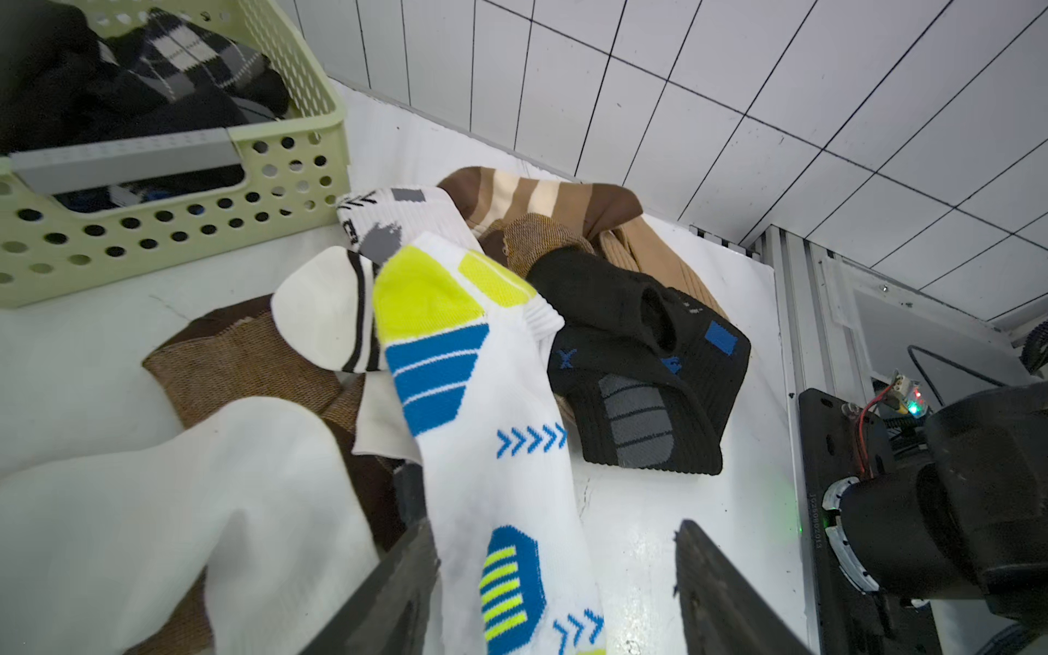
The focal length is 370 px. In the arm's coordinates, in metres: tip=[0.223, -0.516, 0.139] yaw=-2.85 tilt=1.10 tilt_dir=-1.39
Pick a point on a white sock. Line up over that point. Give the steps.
White sock: at (383, 216)
Spot straight below the gripper: (505, 563)
Error right in the picture ≈ -0.088 m
Error up in the picture ≈ 0.176 m
Picture right, in the arm's axes = (cos(yaw), sin(yaw)) = (cos(-2.85), sin(-2.85)) = (-0.958, -0.287)
Picture up, in the arm's axes = (-sin(yaw), cos(yaw)) = (0.287, -0.958)
Move = error right · picture right + error up · picture up = -0.088 · (-0.958, -0.287) + 0.176 · (0.287, -0.958) = (0.135, -0.143) m
Goal = tip + move = (0.223, -0.516) + (0.135, -0.143) = (0.358, -0.659) m
Length of the move = √(0.135² + (-0.143)²) = 0.197 m
Lined up already (within 0.02 m)? 0.197 ≥ 0.02, so no
